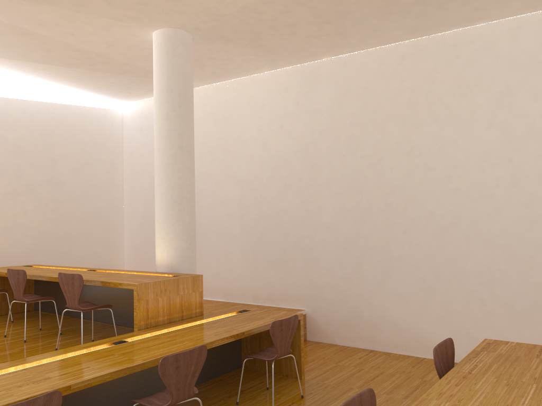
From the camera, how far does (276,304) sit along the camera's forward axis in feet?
20.1

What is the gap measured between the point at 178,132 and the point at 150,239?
3222mm

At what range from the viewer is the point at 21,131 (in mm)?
6765

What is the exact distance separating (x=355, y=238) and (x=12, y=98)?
518 centimetres

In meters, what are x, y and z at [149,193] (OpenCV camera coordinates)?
(-1.99, -0.16, 7.70)

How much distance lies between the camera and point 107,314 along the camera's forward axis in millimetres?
5305

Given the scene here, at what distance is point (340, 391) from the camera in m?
4.01

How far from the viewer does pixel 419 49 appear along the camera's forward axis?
16.6 feet

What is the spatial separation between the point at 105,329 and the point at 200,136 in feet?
10.4

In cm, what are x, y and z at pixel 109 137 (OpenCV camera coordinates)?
(-273, -111, 794)

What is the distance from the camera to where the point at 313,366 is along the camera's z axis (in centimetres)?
474

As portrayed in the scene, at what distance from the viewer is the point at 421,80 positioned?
199 inches

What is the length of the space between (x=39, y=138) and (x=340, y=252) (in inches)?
187

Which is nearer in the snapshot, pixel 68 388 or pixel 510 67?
pixel 68 388

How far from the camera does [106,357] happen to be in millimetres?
3063

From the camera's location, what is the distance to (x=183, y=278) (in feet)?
14.0

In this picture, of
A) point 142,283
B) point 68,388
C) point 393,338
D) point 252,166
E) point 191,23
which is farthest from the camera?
point 252,166

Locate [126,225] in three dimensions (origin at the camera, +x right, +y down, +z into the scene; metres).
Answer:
(-2.48, 0.39, 8.05)

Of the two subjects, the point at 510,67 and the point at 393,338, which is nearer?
the point at 510,67

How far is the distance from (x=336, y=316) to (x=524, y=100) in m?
3.07

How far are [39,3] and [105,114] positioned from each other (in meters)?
3.55

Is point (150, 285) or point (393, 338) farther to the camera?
point (393, 338)

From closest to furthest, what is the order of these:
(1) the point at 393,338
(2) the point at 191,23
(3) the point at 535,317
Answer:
(3) the point at 535,317
(2) the point at 191,23
(1) the point at 393,338
